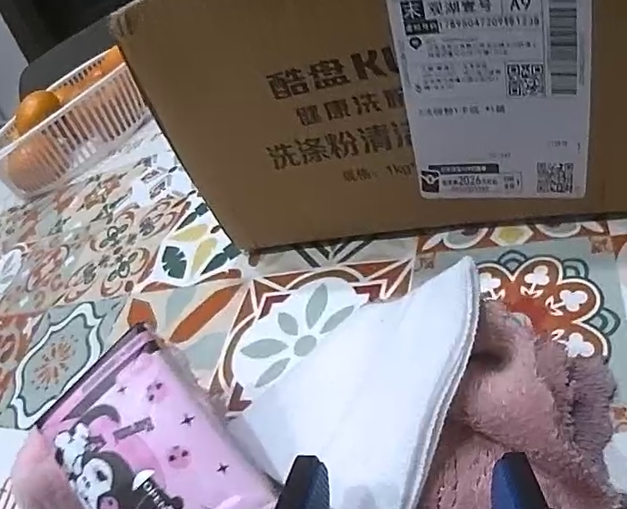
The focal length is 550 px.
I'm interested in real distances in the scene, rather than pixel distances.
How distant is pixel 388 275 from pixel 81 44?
80.8 centimetres

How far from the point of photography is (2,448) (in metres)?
0.276

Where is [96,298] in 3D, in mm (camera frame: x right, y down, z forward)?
(-145, 25, 346)

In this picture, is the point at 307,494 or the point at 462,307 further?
the point at 462,307

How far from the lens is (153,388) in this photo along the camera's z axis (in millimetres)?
152

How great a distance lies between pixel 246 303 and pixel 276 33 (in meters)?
0.132

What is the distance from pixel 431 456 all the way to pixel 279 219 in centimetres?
17.2

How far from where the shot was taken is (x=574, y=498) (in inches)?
4.65

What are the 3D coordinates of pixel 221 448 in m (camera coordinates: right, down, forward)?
(-0.027, 0.052, 0.144)

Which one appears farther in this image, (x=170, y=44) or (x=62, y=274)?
(x=62, y=274)

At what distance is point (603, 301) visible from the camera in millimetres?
192

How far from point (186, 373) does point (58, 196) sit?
0.456 metres

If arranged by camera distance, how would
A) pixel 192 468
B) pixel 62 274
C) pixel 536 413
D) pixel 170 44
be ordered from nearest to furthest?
pixel 536 413 → pixel 192 468 → pixel 170 44 → pixel 62 274

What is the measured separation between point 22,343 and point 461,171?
1.021 feet

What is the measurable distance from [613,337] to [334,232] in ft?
0.468

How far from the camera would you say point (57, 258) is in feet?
1.384

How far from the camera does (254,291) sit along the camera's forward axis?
28.0 cm

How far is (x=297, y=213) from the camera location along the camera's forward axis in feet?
0.886

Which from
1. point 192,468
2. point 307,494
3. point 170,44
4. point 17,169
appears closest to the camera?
point 307,494

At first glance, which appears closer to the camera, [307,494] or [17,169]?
[307,494]

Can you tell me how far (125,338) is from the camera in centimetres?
16.1

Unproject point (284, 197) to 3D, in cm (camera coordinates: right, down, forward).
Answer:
(-1.4, -2.7, 26.5)

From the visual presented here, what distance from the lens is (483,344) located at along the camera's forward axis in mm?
136
